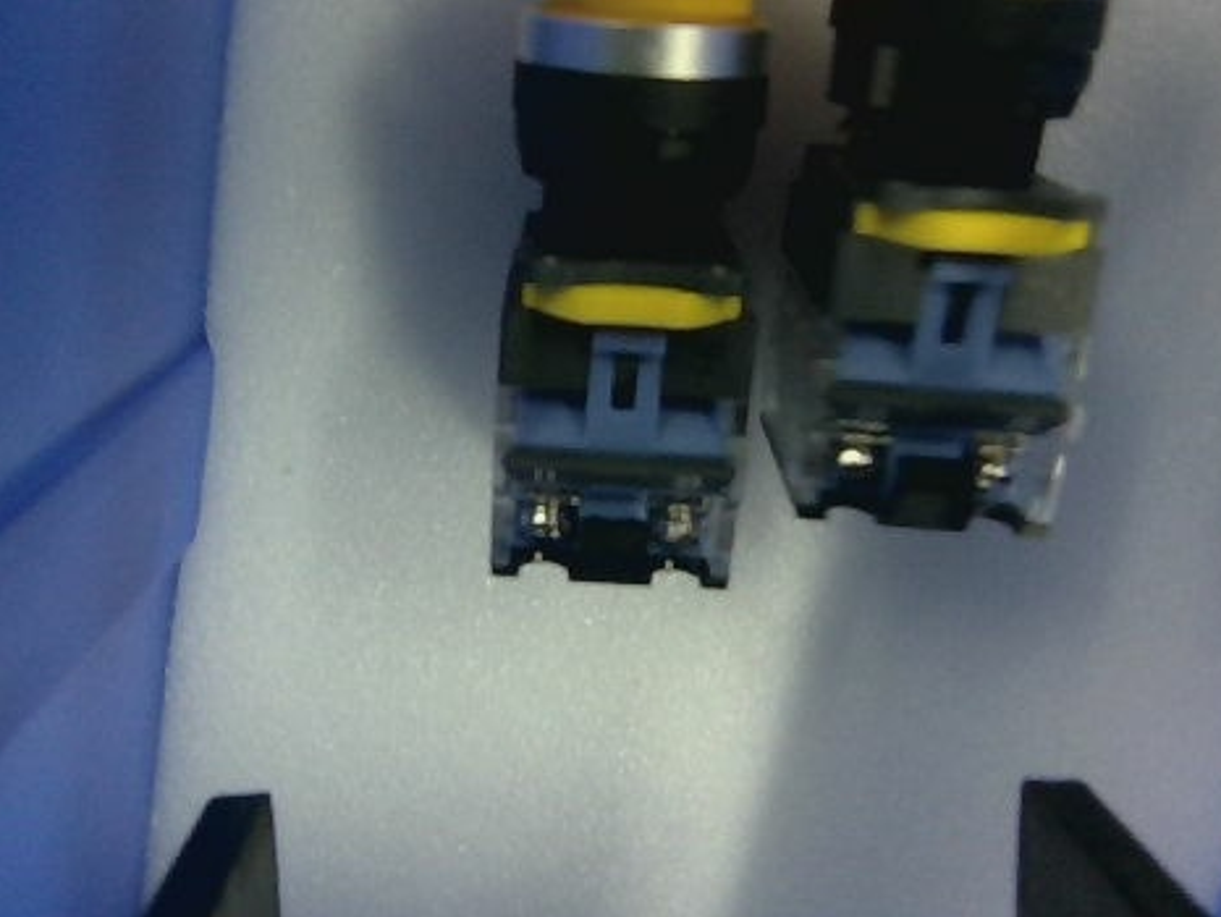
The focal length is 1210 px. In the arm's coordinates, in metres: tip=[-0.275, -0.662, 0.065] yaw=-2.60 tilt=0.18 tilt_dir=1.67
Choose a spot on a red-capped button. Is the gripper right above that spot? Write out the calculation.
Red-capped button: at (965, 189)
Spot straight below the gripper: (641, 651)
Offset right in the picture: about 0.038 m
Offset up in the picture: about 0.082 m
Picture right, in the arm's axes = (cos(yaw), sin(yaw)) = (cos(-2.60), sin(-2.60)) = (-0.857, -0.516)
Picture up, in the arm's axes = (-sin(yaw), cos(yaw)) = (0.516, -0.857)
Move = offset right * picture right + offset up * picture up = 0.038 * (-0.857, -0.516) + 0.082 * (0.516, -0.857) = (0.010, -0.090) m
Target = tip + move = (-0.275, -0.662) + (0.010, -0.090) = (-0.265, -0.752) m
Length of the move = sqrt(0.010^2 + (-0.090)^2) = 0.091 m
Lined up (within 0.02 m)? 0.091 >= 0.02, so no
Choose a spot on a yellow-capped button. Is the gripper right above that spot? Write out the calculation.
Yellow-capped button: at (630, 242)
Spot straight below the gripper: (641, 651)
Offset right in the picture: about -0.001 m
Offset up in the picture: about 0.076 m
Picture right, in the arm's axes = (cos(yaw), sin(yaw)) = (cos(-2.60), sin(-2.60)) = (-0.857, -0.516)
Picture up, in the arm's axes = (-sin(yaw), cos(yaw)) = (0.516, -0.857)
Move = offset right * picture right + offset up * picture up = -0.001 * (-0.857, -0.516) + 0.076 * (0.516, -0.857) = (0.040, -0.065) m
Target = tip + move = (-0.275, -0.662) + (0.040, -0.065) = (-0.235, -0.727) m
Length of the move = sqrt(0.040^2 + (-0.065)^2) = 0.076 m
Lined up (within 0.02 m)? 0.076 >= 0.02, so no
